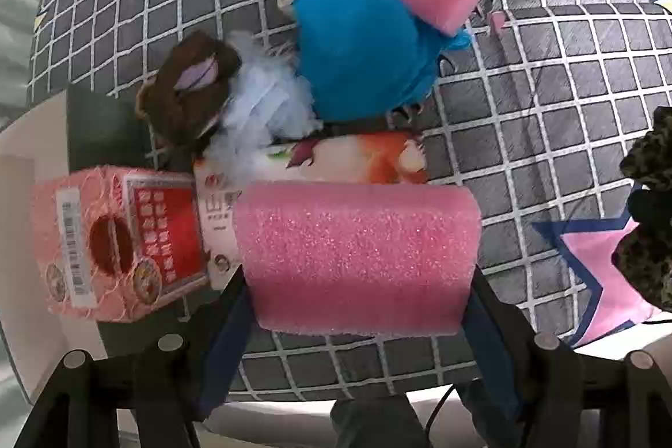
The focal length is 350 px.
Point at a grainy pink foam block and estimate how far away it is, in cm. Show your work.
Position in the image: (360, 255)
Edge pixels: (241, 258), (476, 263)
Span in the image = √((476 - 241)² + (263 - 258)²) = 235 px
Actual span ≈ 6.7 cm
Distance = focal length × actual span / span in the image = 350 × 6.7 / 235 = 10.0 cm
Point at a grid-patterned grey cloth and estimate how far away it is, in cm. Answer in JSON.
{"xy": [539, 111], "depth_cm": 24.4}
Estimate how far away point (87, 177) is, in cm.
13.6
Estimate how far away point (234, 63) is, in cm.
18.4
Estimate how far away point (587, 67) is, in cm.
24.0
